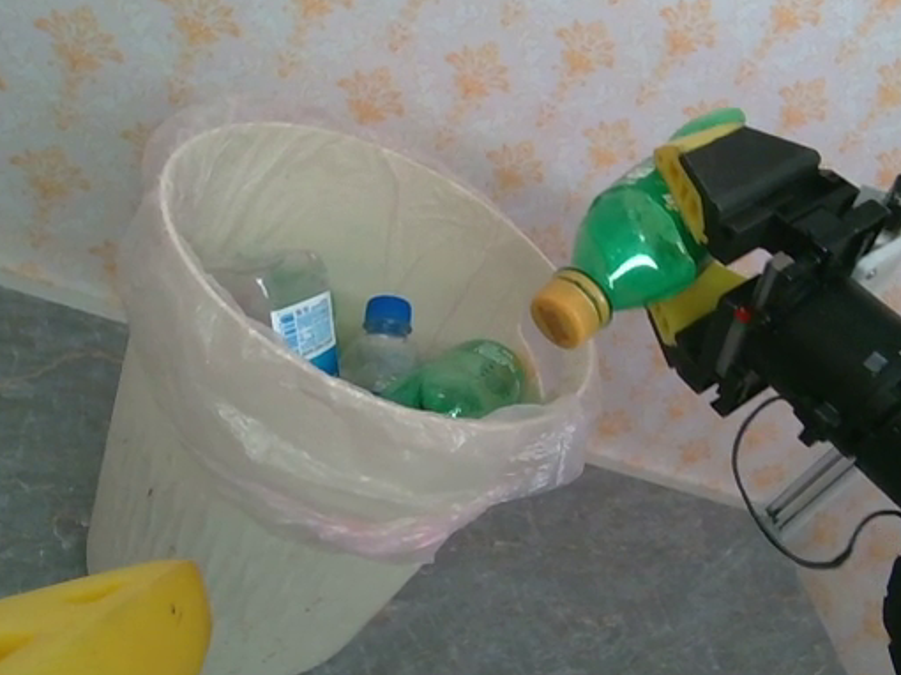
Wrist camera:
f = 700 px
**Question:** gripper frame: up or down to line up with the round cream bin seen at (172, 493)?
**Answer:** down

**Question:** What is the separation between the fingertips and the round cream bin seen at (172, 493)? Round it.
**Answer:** about 13 inches

